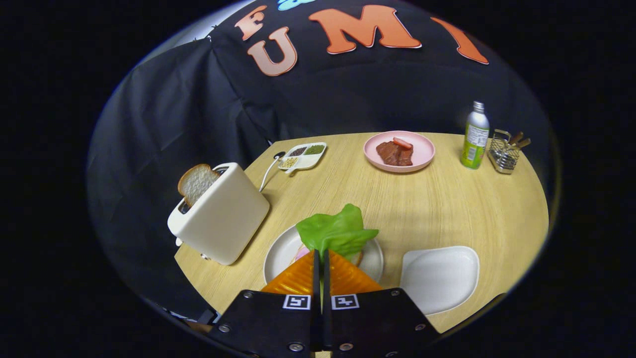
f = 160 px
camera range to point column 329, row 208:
36 centimeters
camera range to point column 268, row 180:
53 centimeters
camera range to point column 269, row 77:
65 centimeters
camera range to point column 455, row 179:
28 centimeters
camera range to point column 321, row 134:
83 centimeters
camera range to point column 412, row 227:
25 centimeters
